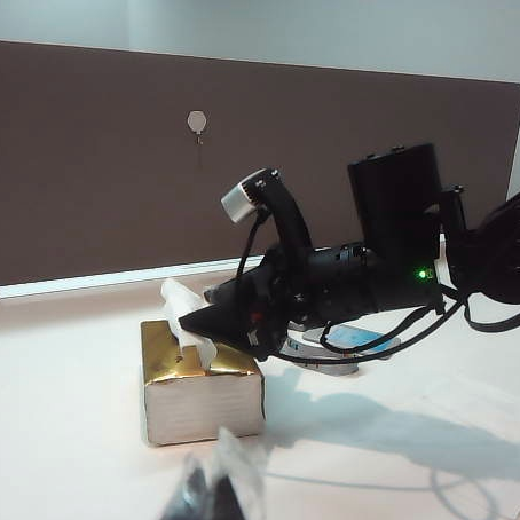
The distance separating the white tissue located at (181, 300) from the fingertips is 37.0 centimetres.
